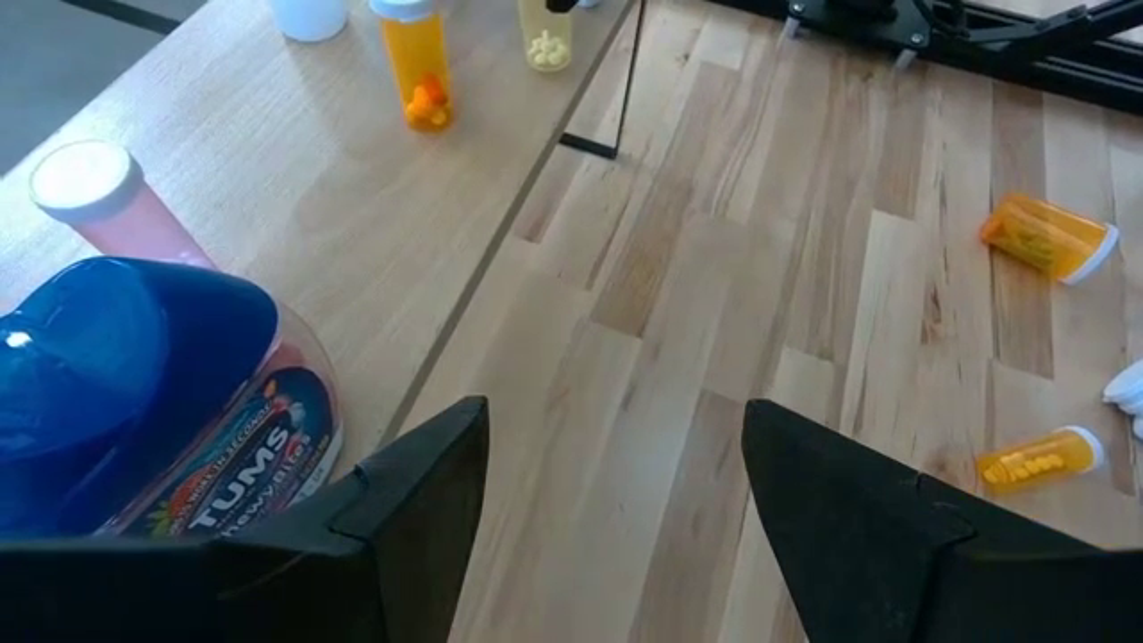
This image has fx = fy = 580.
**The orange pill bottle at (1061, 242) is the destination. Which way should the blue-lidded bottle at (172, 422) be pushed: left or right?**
right

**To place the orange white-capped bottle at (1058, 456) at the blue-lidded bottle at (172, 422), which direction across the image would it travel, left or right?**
left

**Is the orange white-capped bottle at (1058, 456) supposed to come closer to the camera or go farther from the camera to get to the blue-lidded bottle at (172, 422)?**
closer

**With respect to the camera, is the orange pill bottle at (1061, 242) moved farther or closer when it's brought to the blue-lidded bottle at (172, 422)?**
closer

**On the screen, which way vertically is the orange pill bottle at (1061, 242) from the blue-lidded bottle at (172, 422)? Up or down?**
up

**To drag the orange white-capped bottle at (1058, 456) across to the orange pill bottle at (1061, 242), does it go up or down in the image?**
up

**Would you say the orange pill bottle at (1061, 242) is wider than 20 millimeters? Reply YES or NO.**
YES

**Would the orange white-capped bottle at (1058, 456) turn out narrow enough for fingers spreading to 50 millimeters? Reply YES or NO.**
YES

